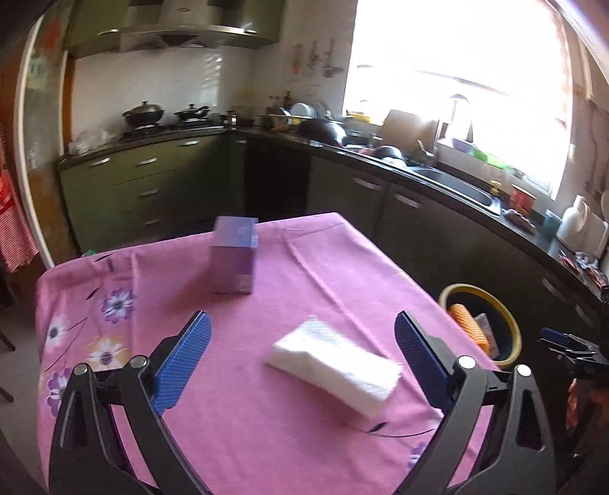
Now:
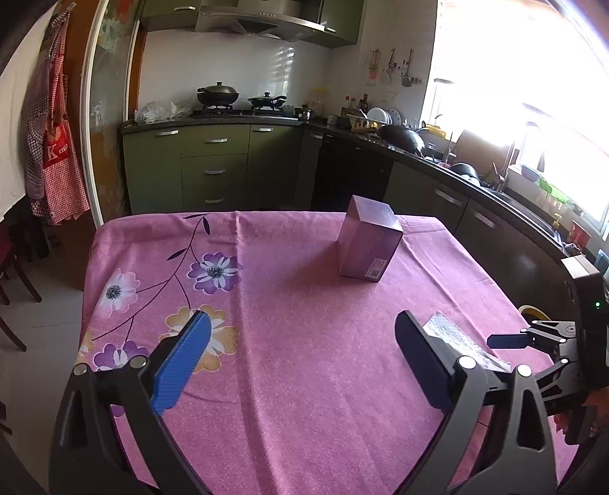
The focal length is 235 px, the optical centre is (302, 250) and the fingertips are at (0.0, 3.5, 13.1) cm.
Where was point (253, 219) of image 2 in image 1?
[145, 253]
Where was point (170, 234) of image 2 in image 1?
[86, 277]
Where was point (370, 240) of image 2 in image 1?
[228, 260]
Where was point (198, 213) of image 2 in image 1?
[106, 253]
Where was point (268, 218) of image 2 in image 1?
[157, 250]
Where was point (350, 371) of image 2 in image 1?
[209, 381]
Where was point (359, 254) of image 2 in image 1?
[221, 273]
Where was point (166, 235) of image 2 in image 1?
[83, 278]
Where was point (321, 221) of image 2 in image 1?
[203, 244]
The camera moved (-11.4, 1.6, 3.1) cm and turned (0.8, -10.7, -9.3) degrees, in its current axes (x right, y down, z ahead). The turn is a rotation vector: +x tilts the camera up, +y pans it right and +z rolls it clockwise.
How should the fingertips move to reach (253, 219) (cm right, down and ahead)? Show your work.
Match in image 1: (145, 253)
Lens distortion: too large to triangulate
Depth ≈ 31.8 cm
Right of the camera ≈ -6.8 cm
Down from the camera ≈ -4.2 cm
From the fingertips = (right, down, depth) - fingertips = (-6.8, -4.2, 31.8) - (0.0, 3.5, 13.1) = (-6.8, -7.7, 18.7) cm
Would closing now pinch that exact spot? no
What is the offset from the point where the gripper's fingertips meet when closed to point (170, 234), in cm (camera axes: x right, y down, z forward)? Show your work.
Match in image 1: (86, 277)
Lens distortion: too large to triangulate
Depth ≈ 27.6 cm
Right of the camera ≈ -17.5 cm
Down from the camera ≈ -2.1 cm
From the fingertips = (right, down, depth) - fingertips = (-17.5, -2.1, 27.6) - (0.0, 3.5, 13.1) = (-17.5, -5.6, 14.5) cm
Would closing now pinch that exact spot? no
